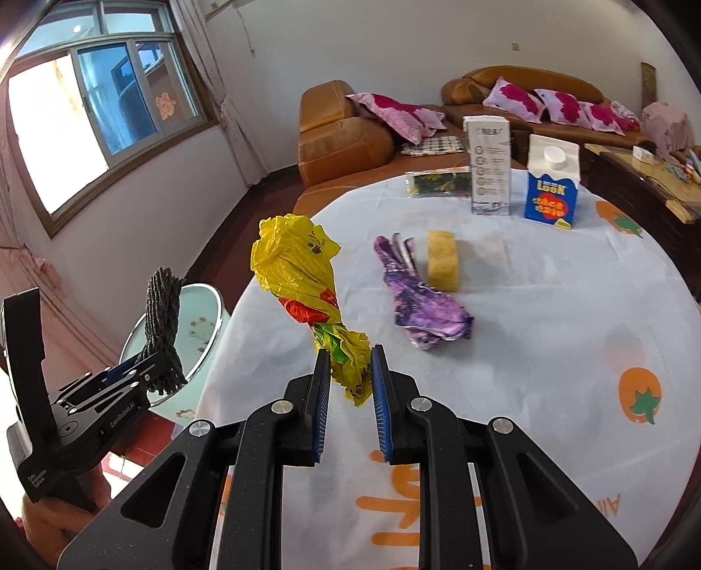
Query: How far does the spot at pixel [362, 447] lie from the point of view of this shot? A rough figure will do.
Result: around 151 millimetres
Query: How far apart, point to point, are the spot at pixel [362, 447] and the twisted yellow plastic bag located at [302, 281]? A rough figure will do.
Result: around 112 millimetres
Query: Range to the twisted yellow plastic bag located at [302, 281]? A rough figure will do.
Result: around 127 millimetres
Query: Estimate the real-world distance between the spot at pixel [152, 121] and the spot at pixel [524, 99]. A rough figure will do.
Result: around 2794 millimetres
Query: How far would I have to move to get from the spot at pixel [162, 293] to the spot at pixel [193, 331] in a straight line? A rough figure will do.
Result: around 261 millimetres
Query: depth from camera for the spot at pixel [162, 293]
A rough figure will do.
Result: around 216 millimetres
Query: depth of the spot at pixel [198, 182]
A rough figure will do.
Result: around 1672 millimetres
